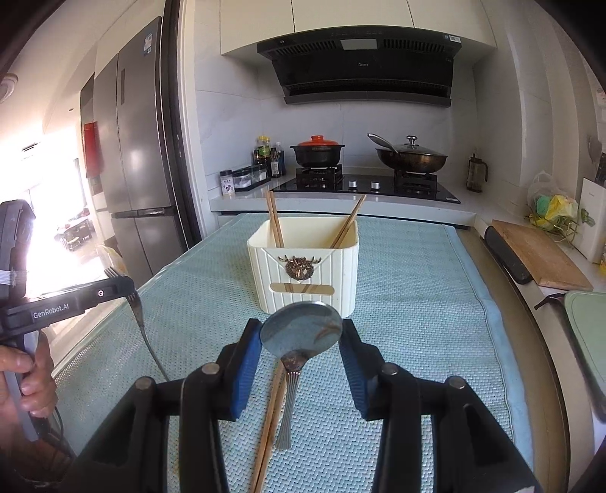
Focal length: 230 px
Q1. depth from camera for the spot at [238, 114]
A1. 978 millimetres

Q2. Which sits further from the lens, the spot at [188, 178] or the spot at [241, 165]?
A2. the spot at [241, 165]

Q3. Work out how far the spot at [120, 176] is from the camera's viewpoint.
A3. 979 millimetres

Q4. Camera-to-spot at [328, 97] range?
A4. 959 millimetres

Q5. Determine whether the spot at [122, 129] is located at a distance greater than 600 millimetres from the camera.
A5. yes

Q6. For this image, determine the depth of the spot at [441, 151].
A6. 958 millimetres

Q7. Please determine how far apart the spot at [122, 129] and the spot at [120, 176] are.
A7. 283 millimetres

